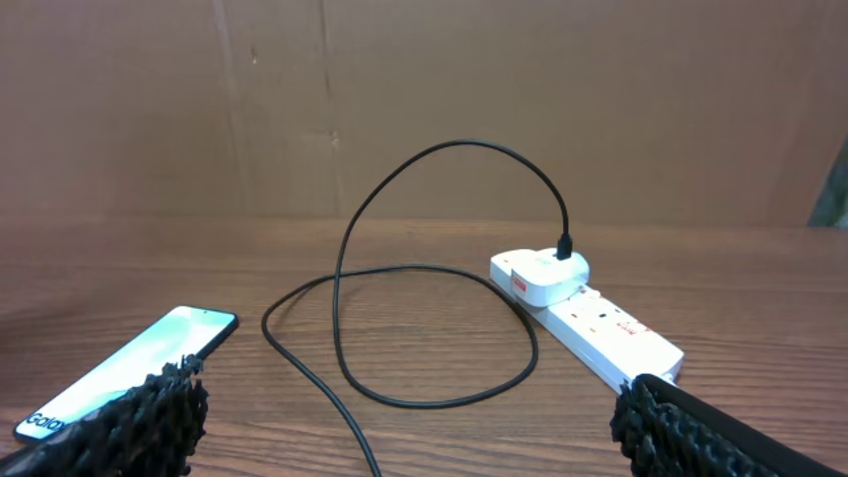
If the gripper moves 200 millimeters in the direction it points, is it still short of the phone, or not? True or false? True
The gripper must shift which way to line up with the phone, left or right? Left
